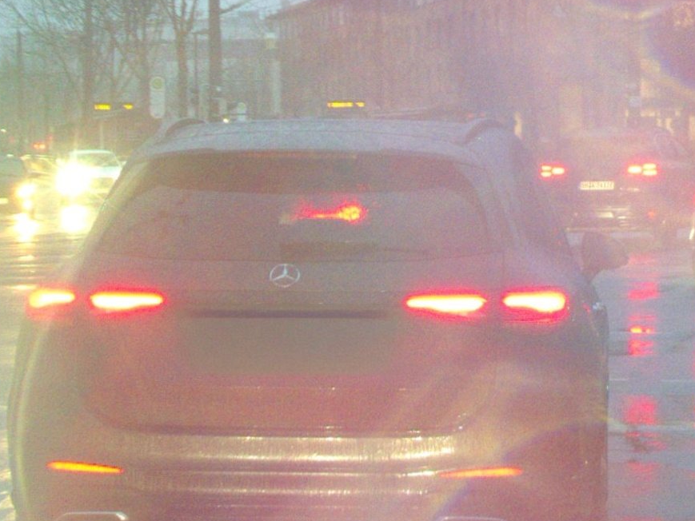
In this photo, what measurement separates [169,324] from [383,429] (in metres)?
0.67

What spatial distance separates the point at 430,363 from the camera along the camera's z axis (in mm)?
7680

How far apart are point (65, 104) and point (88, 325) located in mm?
625

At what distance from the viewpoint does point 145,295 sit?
780cm

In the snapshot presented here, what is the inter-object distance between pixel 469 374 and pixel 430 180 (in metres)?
0.55

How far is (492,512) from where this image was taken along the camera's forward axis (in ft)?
24.9

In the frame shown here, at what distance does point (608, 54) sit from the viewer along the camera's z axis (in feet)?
25.1

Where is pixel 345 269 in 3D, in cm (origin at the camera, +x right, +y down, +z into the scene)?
(0, 2, 770)

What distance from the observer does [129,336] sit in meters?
7.71

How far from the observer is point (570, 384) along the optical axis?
7.62 metres

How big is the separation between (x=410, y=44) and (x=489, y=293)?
2.38 ft

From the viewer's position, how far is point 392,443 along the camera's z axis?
7633 millimetres

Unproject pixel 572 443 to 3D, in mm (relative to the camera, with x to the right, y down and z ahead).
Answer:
(626, 508, 7631)

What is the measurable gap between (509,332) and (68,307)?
1.26 m

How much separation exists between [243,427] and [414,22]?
4.07ft

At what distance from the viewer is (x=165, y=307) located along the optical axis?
7.73m

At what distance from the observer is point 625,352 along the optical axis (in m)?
7.62

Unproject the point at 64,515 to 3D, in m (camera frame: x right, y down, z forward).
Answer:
(-0.79, 0.71, 7.73)
